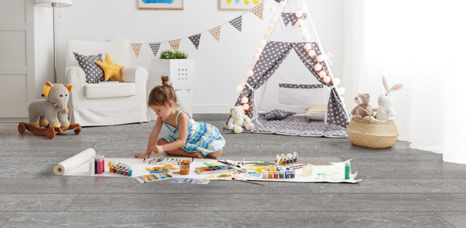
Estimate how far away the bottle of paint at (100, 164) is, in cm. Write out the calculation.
Endpoints: (99, 155), (99, 174)
True span ≈ 9.9 cm
Apparent span = 174 − 155 = 19 px
Focal length ≈ 470 px
Distance = focal length × true span / apparent span = 470 × 9.9 / 19 = 244.9 cm
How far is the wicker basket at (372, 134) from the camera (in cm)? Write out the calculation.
Endpoints: (346, 131), (398, 134)
True span ≈ 37.8 cm
Apparent span = √((398 − 346)² + (134 − 131)²) = 52 px
Distance = focal length × true span / apparent span = 470 × 37.8 / 52 = 341.7 cm
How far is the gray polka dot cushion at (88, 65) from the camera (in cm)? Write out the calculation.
Endpoints: (73, 54), (102, 54)
True span ≈ 27.8 cm
Apparent span = 102 − 73 = 29 px
Distance = focal length × true span / apparent span = 470 × 27.8 / 29 = 450.6 cm
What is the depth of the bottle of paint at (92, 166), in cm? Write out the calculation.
Endpoints: (92, 157), (92, 175)
True span ≈ 9.6 cm
Apparent span = 175 − 157 = 18 px
Distance = focal length × true span / apparent span = 470 × 9.6 / 18 = 250.7 cm
